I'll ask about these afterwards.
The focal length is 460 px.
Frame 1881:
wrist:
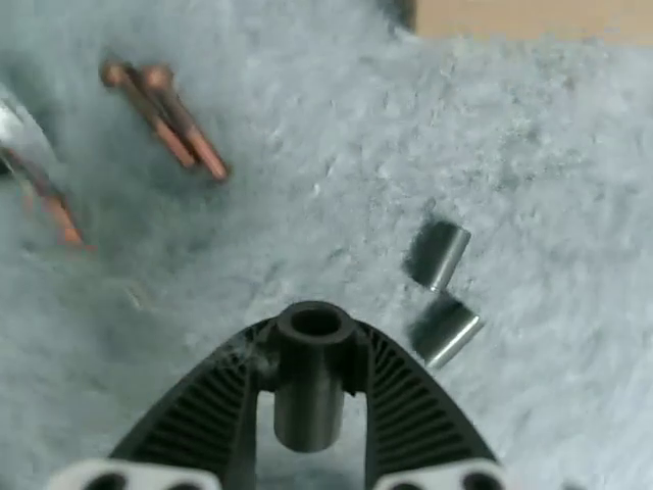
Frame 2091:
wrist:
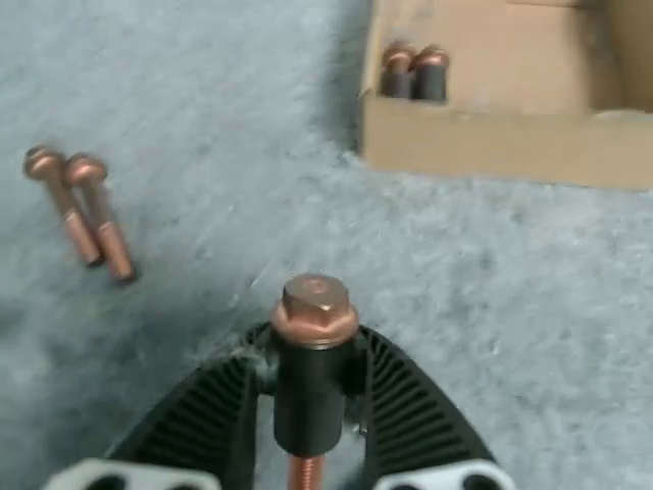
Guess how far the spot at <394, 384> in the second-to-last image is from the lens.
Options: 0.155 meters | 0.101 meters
0.101 meters
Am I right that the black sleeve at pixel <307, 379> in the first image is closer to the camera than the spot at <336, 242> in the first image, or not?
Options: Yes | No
Yes
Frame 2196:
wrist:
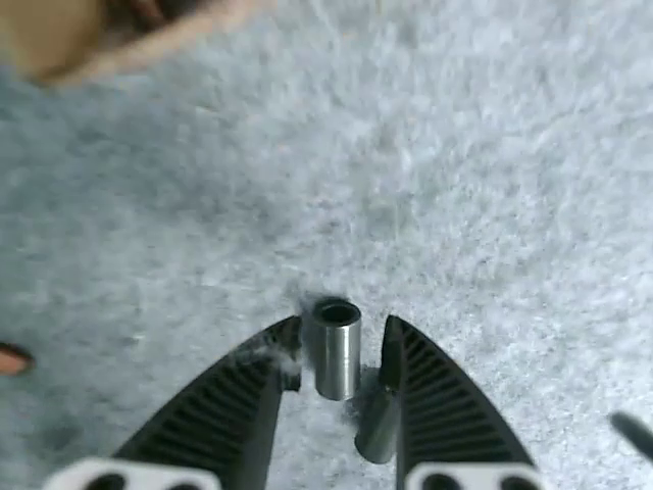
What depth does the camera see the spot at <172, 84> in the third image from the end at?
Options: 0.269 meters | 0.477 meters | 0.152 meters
0.269 meters
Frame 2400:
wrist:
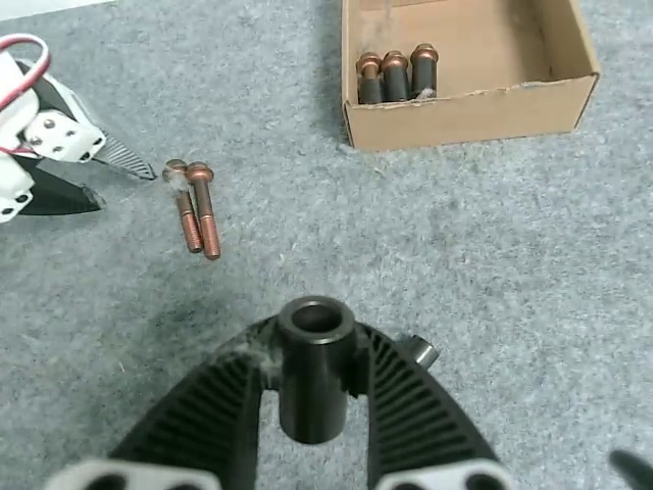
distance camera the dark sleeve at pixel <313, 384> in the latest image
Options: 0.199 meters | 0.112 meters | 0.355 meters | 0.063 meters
0.112 meters
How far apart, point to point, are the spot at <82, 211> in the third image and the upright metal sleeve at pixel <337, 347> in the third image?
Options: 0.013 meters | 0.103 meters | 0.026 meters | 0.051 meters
0.103 meters
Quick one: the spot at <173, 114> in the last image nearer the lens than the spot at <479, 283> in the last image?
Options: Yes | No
No
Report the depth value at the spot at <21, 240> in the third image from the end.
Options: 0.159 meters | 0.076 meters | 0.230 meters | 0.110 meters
0.230 meters
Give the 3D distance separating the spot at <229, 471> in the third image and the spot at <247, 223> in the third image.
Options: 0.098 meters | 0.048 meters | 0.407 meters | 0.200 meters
0.098 meters
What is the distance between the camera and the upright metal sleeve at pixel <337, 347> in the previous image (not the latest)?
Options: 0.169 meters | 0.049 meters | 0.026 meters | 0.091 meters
0.169 meters
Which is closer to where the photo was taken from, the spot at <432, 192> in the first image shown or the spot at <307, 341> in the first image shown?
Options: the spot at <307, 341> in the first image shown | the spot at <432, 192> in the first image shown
the spot at <307, 341> in the first image shown
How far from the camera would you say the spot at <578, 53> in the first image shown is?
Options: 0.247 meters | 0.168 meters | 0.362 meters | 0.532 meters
0.247 meters
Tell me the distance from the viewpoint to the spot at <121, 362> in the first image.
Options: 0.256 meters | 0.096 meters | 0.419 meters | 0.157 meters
0.256 meters
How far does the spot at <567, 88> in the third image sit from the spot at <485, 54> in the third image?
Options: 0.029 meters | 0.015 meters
0.029 meters
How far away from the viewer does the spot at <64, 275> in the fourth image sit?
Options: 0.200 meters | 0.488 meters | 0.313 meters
0.313 meters
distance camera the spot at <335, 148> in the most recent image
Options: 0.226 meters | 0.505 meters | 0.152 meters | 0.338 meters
0.338 meters
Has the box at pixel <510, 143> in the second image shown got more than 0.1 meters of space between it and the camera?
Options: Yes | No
Yes
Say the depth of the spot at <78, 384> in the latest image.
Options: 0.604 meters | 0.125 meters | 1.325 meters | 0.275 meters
0.275 meters
